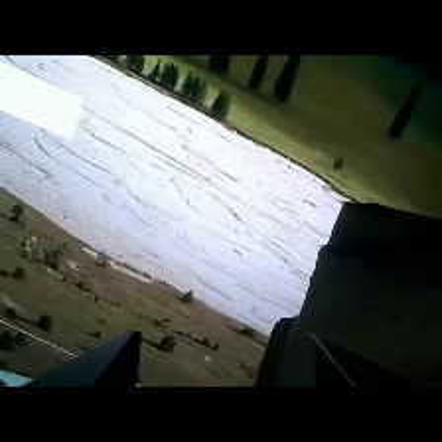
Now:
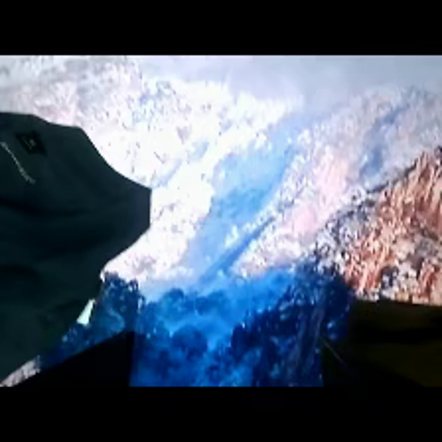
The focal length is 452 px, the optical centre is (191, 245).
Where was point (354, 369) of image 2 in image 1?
on the gripper
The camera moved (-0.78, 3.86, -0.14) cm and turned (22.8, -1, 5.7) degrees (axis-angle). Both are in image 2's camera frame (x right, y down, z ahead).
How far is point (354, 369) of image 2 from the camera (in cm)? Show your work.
Same point in image 1: it moves with the camera, so can't triangulate
Depth by eye ≈ 14.8 cm
